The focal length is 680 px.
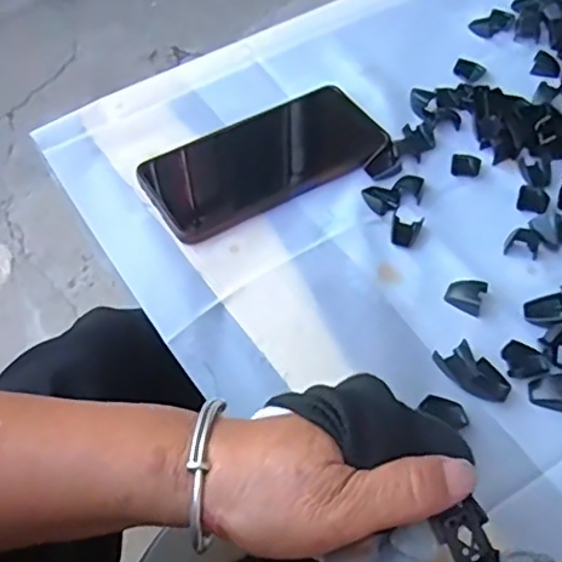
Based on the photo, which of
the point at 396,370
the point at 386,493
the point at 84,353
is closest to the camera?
the point at 386,493

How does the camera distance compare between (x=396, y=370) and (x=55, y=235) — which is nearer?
(x=396, y=370)

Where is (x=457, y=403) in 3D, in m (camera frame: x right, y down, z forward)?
(0.094, 0.065, 0.366)

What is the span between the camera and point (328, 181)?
46.4 cm

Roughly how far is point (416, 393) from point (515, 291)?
9.9 centimetres

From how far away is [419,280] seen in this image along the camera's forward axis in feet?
1.366

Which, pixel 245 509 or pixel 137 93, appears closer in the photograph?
pixel 245 509

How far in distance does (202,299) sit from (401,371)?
0.125 metres

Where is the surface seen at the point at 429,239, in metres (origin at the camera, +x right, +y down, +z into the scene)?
(0.094, -0.027, 0.436)

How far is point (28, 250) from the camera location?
1.013 meters

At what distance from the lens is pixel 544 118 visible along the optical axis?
0.478 m

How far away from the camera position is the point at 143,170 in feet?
1.539

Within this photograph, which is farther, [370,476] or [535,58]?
[535,58]

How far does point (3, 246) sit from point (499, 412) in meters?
0.854

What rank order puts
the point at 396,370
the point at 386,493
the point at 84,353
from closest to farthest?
the point at 386,493 < the point at 396,370 < the point at 84,353

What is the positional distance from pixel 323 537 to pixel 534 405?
0.175m

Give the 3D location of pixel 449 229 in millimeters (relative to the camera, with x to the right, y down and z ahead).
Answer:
(108, -33, 440)

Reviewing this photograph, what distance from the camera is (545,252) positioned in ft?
1.412

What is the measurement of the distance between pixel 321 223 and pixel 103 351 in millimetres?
197

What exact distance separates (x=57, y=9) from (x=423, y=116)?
3.430 feet

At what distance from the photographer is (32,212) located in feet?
3.423

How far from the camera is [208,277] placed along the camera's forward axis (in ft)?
1.381

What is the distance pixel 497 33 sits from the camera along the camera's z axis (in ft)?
1.843
